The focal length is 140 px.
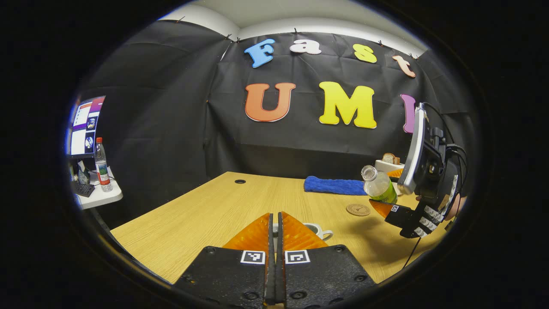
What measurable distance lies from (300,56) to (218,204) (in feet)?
3.506

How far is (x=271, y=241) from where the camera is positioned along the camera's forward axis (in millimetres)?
85

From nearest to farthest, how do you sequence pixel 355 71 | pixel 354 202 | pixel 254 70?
pixel 354 202 < pixel 355 71 < pixel 254 70

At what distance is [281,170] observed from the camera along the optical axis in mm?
753

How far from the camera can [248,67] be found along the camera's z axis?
0.765 metres

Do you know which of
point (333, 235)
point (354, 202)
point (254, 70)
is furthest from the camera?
point (254, 70)

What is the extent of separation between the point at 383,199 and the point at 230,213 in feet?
1.208

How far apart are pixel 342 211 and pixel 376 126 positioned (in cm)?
56.5

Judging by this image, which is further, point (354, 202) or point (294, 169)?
point (294, 169)

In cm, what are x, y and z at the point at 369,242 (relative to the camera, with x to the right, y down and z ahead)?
(21.4, 21.7, 19.4)

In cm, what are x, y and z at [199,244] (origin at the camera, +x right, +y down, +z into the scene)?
(-14.9, 19.5, 18.7)

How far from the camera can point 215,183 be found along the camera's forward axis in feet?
1.927

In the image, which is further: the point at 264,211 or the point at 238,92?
the point at 238,92

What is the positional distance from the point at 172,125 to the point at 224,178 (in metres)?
0.481

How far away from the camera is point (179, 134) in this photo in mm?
665

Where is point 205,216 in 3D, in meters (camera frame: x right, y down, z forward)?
(-0.186, 0.178, 0.302)

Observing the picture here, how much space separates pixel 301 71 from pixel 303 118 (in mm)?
383

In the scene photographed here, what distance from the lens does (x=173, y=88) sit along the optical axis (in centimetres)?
56.0

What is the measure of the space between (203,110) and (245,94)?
0.997 feet

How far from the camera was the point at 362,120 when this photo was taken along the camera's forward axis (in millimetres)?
610

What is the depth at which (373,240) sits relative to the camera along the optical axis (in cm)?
19.7

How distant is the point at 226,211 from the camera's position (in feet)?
1.141

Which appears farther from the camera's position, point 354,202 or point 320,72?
point 320,72
